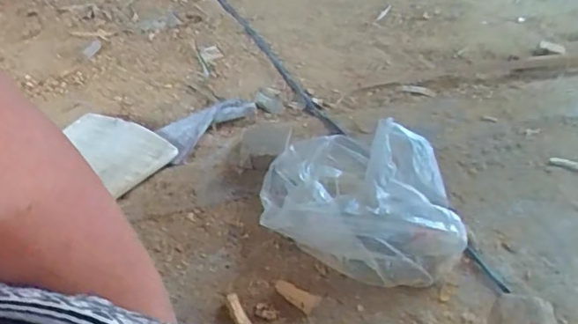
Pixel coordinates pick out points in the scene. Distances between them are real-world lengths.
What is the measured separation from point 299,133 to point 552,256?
1.177 feet

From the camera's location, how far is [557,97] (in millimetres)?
887

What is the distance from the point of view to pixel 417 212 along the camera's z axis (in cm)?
57.0

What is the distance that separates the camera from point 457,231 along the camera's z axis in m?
0.566

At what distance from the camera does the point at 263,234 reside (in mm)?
610

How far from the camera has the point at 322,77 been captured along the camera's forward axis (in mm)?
945

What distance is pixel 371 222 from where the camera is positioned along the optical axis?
0.571m

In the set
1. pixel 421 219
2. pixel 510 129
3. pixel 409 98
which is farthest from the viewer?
pixel 409 98

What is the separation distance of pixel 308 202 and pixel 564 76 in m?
0.621

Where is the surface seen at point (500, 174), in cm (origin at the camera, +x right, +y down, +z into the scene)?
(28.3, 1.7, 70.4)

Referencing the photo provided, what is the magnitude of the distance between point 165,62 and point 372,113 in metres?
0.380

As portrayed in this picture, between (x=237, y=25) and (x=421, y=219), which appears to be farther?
(x=237, y=25)

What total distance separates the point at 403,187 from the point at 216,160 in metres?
0.258

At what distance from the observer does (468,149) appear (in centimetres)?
74.9

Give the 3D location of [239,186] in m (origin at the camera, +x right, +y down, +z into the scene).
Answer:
(-0.063, 0.030, 0.664)

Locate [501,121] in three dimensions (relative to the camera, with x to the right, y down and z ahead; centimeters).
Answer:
(32.3, -6.1, 80.2)

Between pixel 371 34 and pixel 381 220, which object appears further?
pixel 371 34

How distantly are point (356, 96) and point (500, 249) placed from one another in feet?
1.159

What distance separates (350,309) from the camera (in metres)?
0.542

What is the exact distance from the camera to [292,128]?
30.64 inches

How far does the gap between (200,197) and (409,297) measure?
27.6 cm

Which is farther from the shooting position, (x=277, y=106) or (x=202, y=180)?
(x=277, y=106)

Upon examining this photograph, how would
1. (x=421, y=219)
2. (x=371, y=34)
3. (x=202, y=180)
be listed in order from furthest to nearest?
1. (x=371, y=34)
2. (x=202, y=180)
3. (x=421, y=219)
